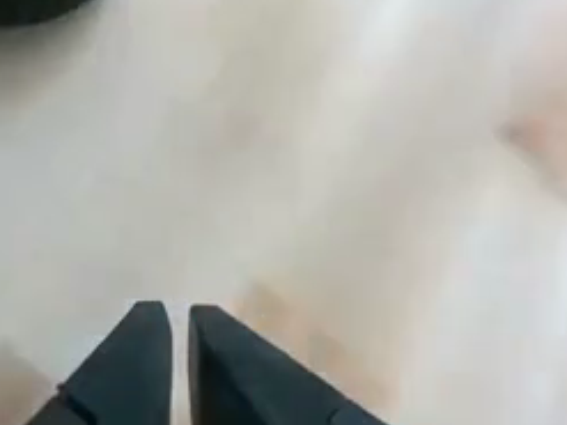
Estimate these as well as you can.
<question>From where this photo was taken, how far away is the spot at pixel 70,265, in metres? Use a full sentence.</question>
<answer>The distance from the camera to the spot at pixel 70,265 is 0.156m.</answer>
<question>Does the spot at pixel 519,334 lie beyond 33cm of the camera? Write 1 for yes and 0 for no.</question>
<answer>0</answer>
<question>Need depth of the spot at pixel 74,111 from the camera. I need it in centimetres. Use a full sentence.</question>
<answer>The spot at pixel 74,111 has a depth from the camera of 17.0cm.</answer>
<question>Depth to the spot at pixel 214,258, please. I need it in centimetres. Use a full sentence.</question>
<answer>In camera coordinates, the spot at pixel 214,258 has a depth of 17.9cm.</answer>
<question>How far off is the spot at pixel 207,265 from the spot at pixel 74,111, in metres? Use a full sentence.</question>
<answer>The Euclidean distance from the spot at pixel 74,111 to the spot at pixel 207,265 measures 0.048m.</answer>
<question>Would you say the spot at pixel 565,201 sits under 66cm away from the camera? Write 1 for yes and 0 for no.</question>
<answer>1</answer>
